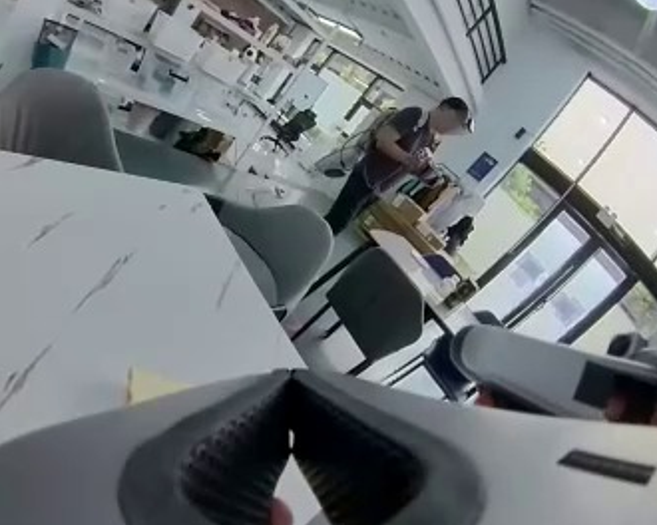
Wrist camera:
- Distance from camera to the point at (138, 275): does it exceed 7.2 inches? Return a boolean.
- true
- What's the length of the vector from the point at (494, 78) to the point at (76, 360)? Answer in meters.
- Straight line: 4.990 meters.
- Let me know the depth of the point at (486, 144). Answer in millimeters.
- Its depth is about 3693 millimeters.
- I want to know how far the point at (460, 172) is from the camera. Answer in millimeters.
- That's 3860 millimeters.
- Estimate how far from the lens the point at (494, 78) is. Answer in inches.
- Estimated at 140.0 inches.
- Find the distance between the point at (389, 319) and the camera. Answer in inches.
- 47.7 inches or so.
